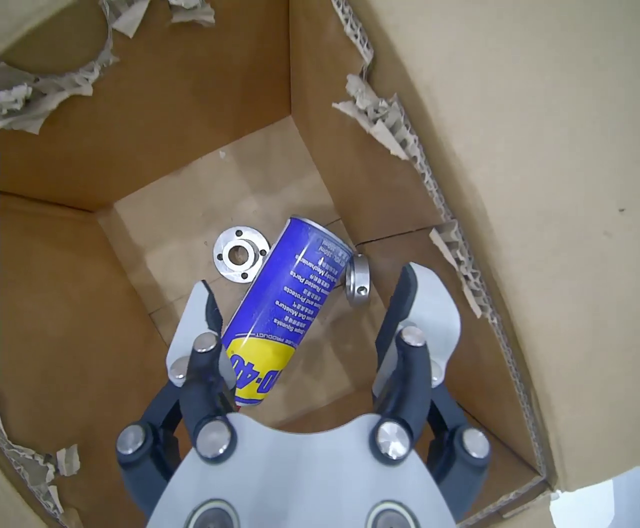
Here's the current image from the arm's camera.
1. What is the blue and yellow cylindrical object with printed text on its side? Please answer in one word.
Can
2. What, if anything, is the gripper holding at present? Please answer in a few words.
Nothing; its jaws are open
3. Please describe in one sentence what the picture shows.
An open robotic gripper is positioned above a torn cardboard box containing a blue and yellow can and two round metal parts.
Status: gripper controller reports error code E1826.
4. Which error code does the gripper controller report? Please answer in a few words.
Error code E1826
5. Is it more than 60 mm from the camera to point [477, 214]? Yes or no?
yes
